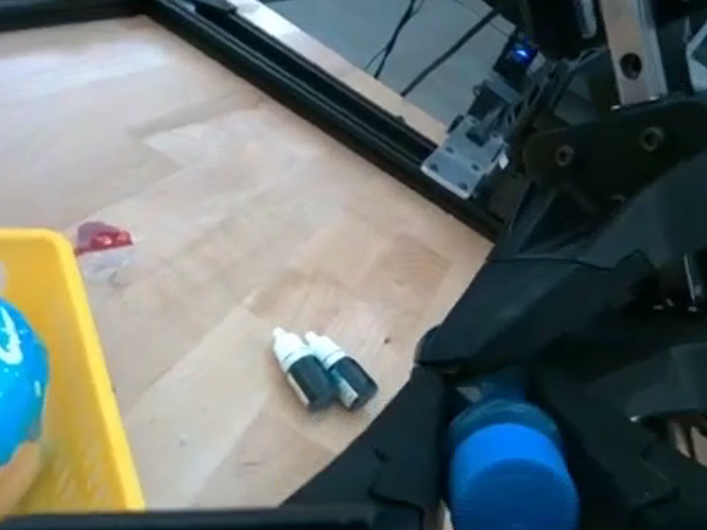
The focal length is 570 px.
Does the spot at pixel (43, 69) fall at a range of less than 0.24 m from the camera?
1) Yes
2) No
2
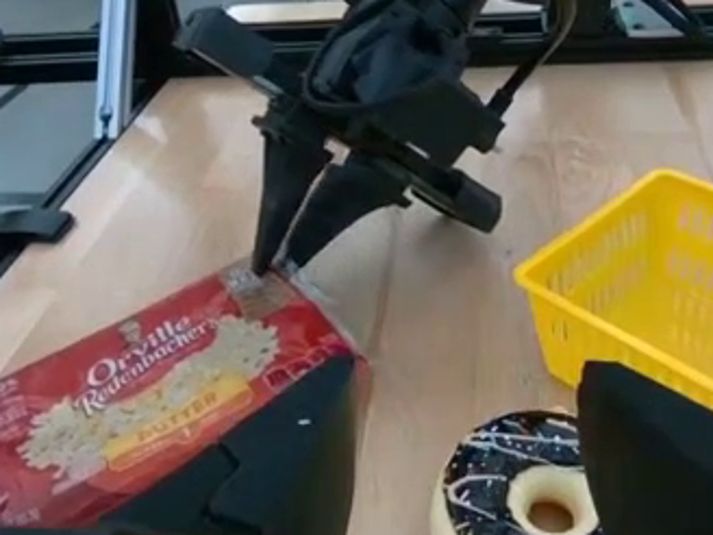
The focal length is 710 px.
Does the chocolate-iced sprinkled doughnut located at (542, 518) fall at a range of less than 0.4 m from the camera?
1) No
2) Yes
2
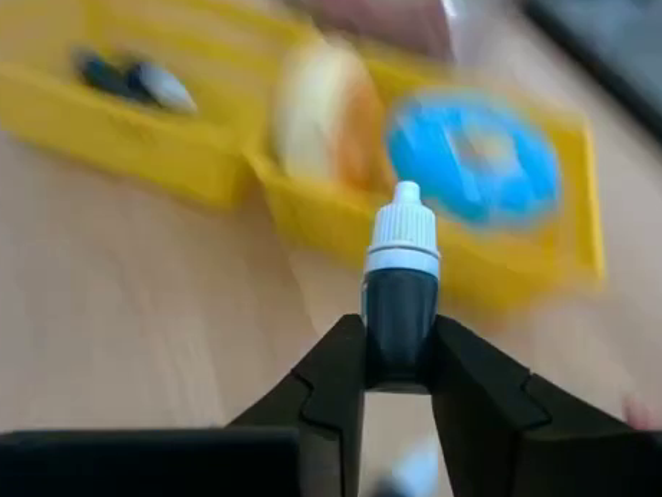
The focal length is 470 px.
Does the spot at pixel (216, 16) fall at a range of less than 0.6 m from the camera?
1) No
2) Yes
2
